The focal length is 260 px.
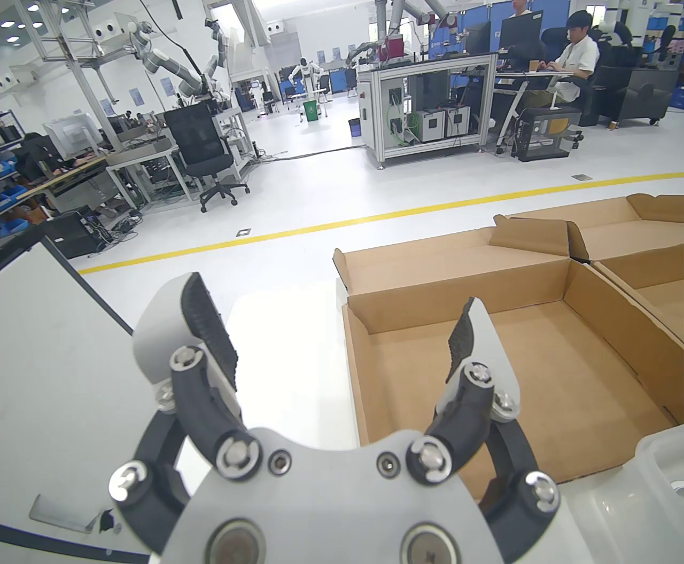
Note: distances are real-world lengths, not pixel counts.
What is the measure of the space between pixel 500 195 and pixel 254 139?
4.329m

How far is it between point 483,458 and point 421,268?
0.840ft

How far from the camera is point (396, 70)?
2.340 m

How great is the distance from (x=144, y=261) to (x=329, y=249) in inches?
66.27

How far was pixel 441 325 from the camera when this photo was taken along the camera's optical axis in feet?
1.183

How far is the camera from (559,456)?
22.0 cm

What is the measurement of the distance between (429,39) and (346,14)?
3272 mm

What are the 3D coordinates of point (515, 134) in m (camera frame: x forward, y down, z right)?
(2.511, -1.551, 1.893)

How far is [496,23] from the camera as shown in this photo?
8.086ft

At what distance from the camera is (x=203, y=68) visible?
11.928ft

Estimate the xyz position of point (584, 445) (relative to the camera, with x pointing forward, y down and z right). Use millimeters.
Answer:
(221, 153, 241)

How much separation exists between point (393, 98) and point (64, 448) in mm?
3304

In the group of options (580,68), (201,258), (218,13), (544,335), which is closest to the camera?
(544,335)

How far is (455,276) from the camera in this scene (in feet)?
1.136

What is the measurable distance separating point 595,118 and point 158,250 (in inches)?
206.38

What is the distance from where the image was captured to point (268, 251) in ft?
6.483

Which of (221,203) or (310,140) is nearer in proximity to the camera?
(221,203)

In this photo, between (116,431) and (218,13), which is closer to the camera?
(116,431)

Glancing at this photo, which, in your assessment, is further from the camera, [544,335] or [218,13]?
[218,13]

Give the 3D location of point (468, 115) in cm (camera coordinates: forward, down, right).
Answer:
(266.7, -184.5, 147.5)

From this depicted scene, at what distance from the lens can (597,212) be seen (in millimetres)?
503

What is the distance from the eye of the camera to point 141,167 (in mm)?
3221

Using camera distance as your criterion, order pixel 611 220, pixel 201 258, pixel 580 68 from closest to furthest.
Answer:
pixel 611 220, pixel 201 258, pixel 580 68
